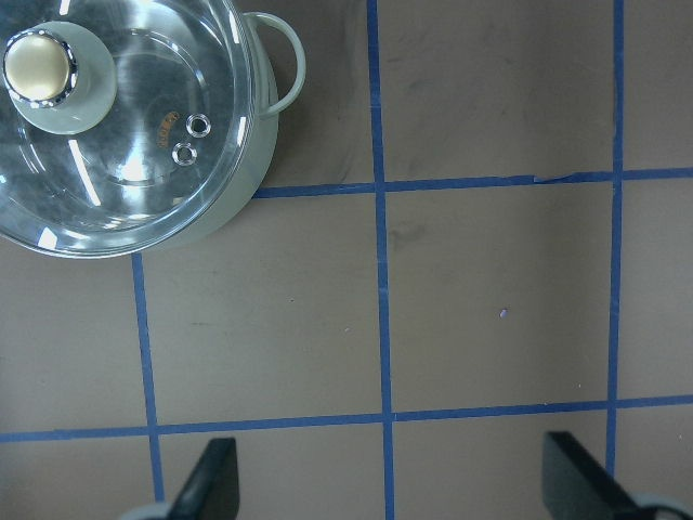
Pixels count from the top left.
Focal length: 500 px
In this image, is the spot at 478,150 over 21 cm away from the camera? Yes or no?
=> yes
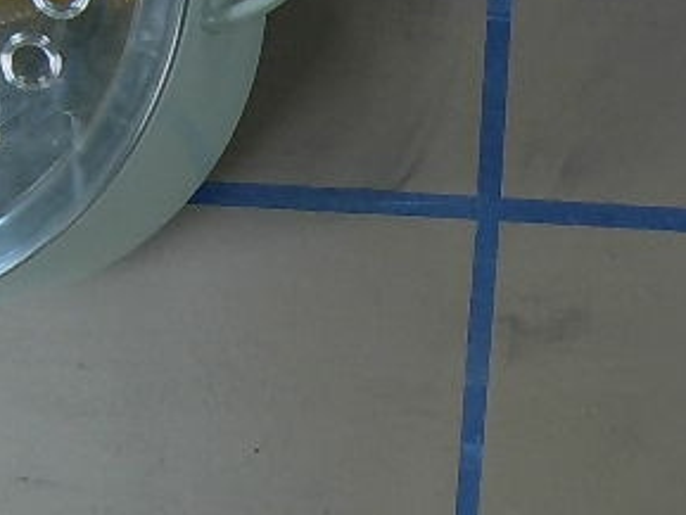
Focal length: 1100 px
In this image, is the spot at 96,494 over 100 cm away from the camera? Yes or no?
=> no
